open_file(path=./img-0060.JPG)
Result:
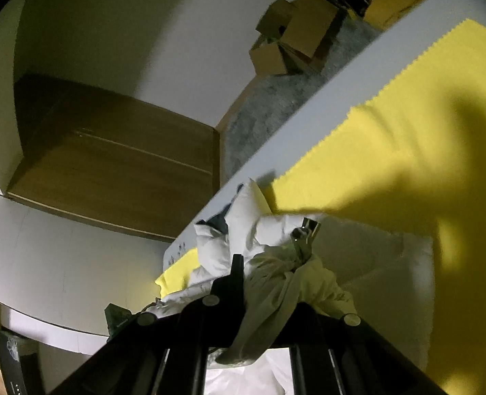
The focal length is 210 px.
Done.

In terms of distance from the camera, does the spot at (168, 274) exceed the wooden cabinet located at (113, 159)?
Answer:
no
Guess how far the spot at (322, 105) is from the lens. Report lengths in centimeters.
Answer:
about 28.6cm
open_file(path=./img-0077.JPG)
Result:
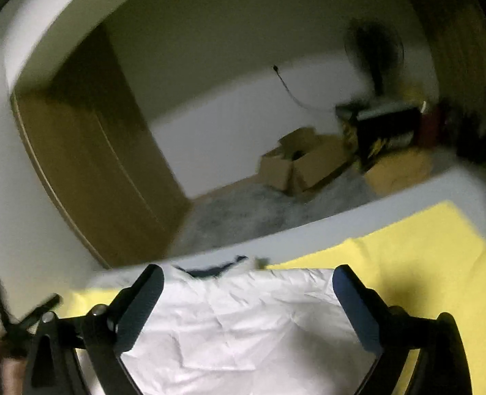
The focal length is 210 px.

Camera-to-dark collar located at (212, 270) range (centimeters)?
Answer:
about 45.0cm
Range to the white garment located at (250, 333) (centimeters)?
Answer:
about 27.6cm
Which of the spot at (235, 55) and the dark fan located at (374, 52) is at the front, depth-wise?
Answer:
the dark fan located at (374, 52)
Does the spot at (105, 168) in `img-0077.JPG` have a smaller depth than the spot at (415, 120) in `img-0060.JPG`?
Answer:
no
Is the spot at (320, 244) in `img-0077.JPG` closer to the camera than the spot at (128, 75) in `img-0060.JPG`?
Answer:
yes
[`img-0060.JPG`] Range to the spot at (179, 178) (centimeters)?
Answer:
about 131.3cm
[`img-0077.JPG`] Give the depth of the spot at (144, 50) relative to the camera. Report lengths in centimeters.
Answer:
about 127.3cm
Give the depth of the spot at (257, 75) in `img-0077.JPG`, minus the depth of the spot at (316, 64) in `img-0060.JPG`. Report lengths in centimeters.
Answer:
52.9cm
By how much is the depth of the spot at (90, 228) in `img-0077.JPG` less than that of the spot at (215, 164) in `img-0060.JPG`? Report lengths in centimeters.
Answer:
73.3cm
